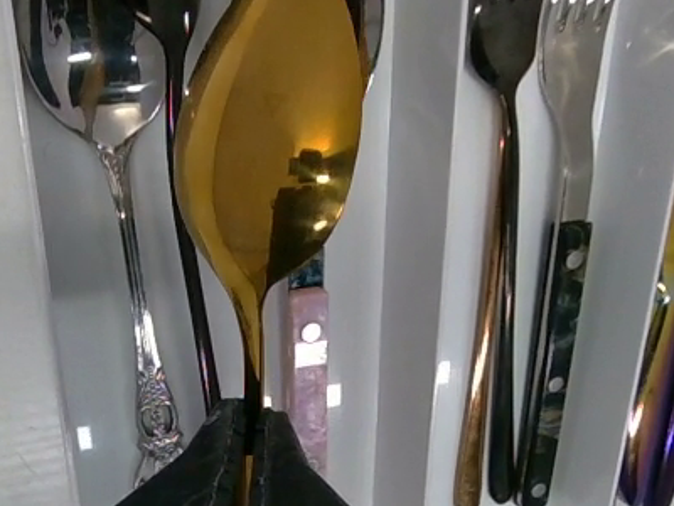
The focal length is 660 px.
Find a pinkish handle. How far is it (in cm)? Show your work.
Position in the image: (307, 306)
Endpoints: (285, 381), (327, 381)
Size in pixels = 327 - 285 = 42 px
Actual size: about 1.3 cm
Depth = focal length * actual size / size in pixels = 660 * 1.3 / 42 = 20.4 cm
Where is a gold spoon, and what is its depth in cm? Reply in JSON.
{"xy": [270, 125], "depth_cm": 11.3}
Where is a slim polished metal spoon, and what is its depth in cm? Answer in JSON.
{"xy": [95, 63], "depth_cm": 14.3}
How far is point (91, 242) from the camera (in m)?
0.168
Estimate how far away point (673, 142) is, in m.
0.194
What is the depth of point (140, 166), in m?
0.167
